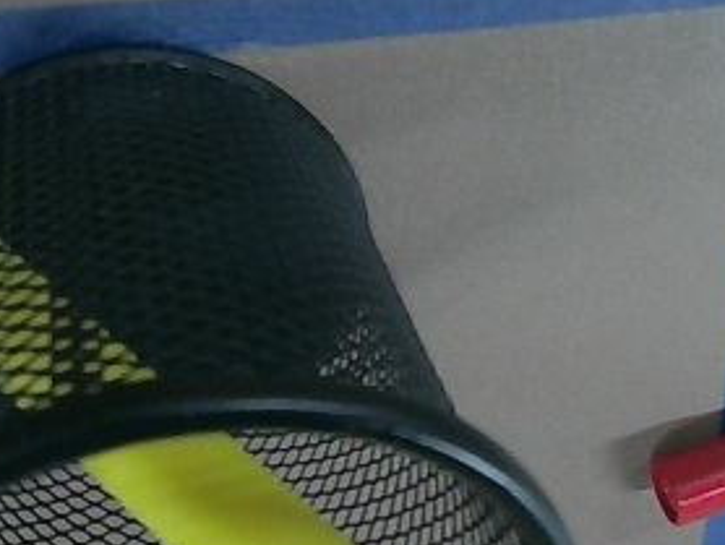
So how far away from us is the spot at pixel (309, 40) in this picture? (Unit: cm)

Approximately 20 cm.

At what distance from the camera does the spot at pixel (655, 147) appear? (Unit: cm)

Approximately 22 cm.

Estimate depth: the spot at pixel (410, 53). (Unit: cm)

Approximately 20 cm.

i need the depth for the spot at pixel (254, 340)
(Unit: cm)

Approximately 14 cm.

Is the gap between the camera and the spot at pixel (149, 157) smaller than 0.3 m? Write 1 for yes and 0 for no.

1

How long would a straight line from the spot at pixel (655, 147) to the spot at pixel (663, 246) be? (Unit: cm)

Approximately 2 cm.

